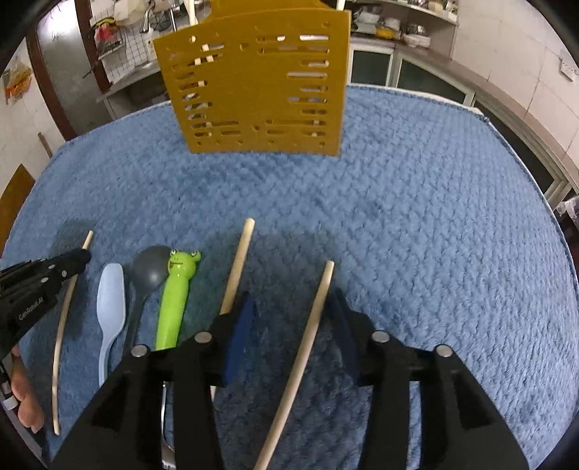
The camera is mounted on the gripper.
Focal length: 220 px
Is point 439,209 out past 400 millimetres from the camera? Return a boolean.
false

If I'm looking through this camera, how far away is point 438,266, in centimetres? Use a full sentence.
Point 438,266 has a depth from the camera of 13.0 centimetres.

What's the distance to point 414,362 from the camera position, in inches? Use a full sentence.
Point 414,362 sits 2.5 inches from the camera.

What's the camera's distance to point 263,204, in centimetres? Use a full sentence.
Relative to the camera, point 263,204 sits at a depth of 16.3 centimetres.

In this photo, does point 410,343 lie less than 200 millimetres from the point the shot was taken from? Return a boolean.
true

